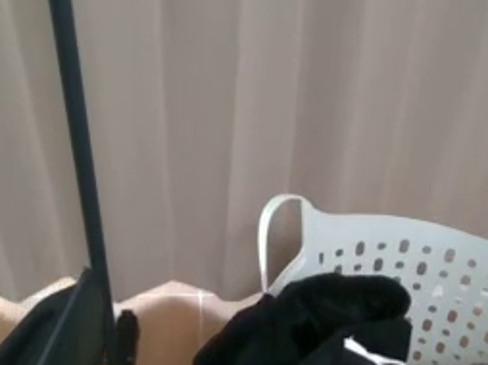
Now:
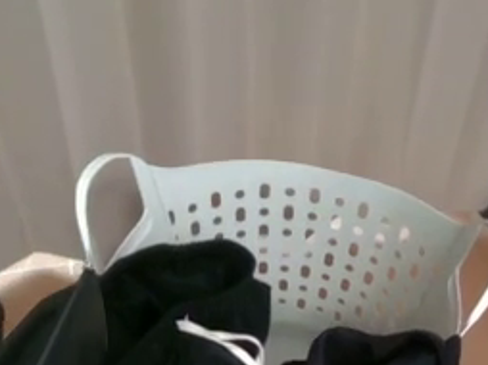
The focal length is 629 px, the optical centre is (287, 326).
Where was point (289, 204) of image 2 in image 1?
[423, 261]
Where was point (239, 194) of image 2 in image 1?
[380, 246]
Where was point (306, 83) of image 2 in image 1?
[445, 158]
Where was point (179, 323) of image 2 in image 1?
[345, 341]
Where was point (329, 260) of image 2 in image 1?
[452, 316]
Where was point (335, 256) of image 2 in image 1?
[458, 313]
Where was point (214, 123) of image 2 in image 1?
[357, 184]
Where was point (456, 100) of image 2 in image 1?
out of view
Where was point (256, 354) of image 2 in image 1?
out of view
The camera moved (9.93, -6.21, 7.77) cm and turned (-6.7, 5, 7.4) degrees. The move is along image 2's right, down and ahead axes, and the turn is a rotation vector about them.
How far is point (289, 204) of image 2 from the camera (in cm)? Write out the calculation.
Match in image 1: (423, 261)
Lens distortion: small
Without the rotation = (423, 261) rotated by (6.7, -5, -7.4) degrees = (354, 173)
Disparity in x = 354 - 289 = 65 px
Pixels from centre = 354 - 287 = 67 px
Depth = (focal length · move right - pixels from centre · move ahead) / disparity = (629 · 9.93 - 67 · 7.77) / 65 = (6245.97 - 520.59) / 65 = 5725.38 / 65 = 88.1 cm
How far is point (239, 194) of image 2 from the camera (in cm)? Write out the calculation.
Match in image 1: (380, 246)
Lens distortion: small
Without the rotation = (380, 246) rotated by (6.7, -5, -7.4) degrees = (310, 163)
Disparity in x = 310 - 239 = 71 px
Pixels from centre = 310 - 287 = 23 px
Depth = (focal length · move right - pixels from centre · move ahead) / disparity = (629 · 9.93 - 23 · 7.77) / 71 = (6245.97 - 178.71) / 71 = 6067.26 / 71 = 85.5 cm
